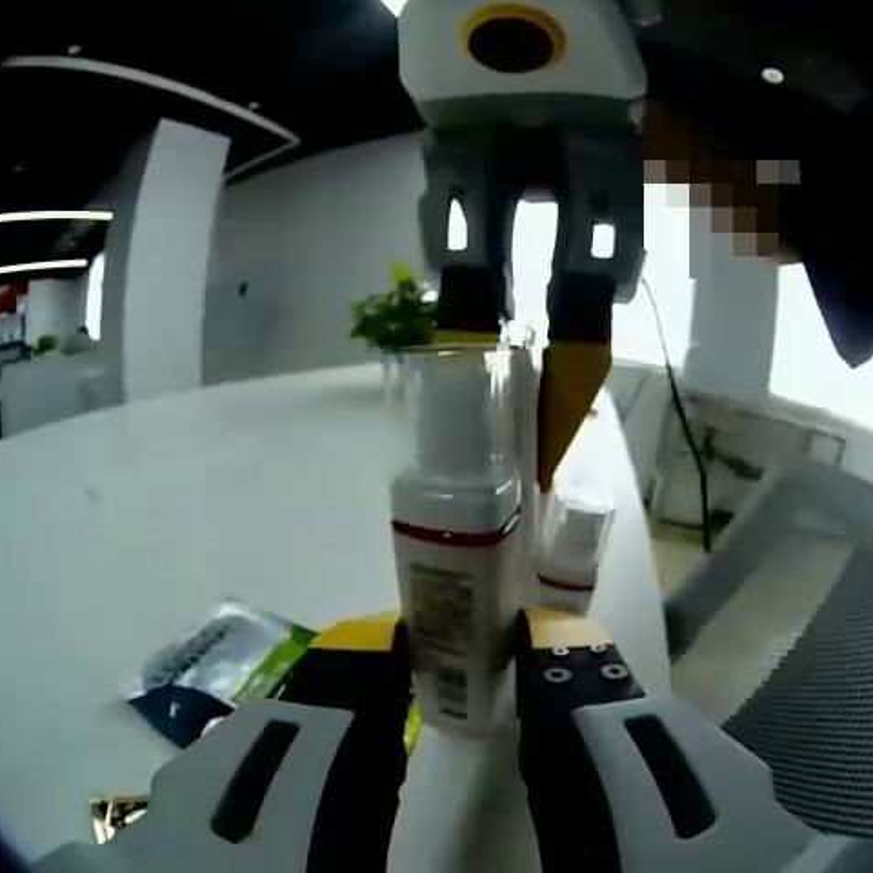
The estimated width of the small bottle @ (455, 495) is 28 mm.
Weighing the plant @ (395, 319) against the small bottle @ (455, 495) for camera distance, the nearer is the small bottle.
